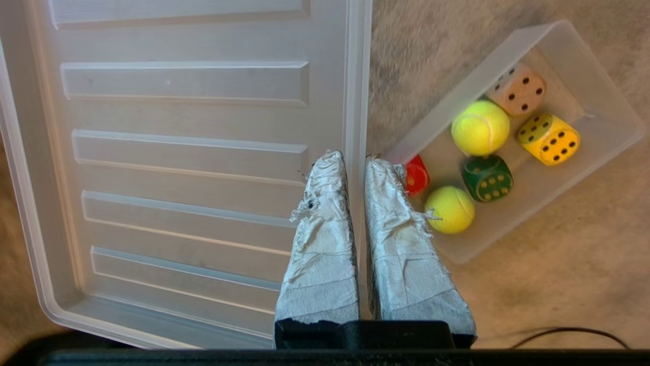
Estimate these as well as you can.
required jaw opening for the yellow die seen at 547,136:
0.065 metres.
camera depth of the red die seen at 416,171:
0.406 metres.
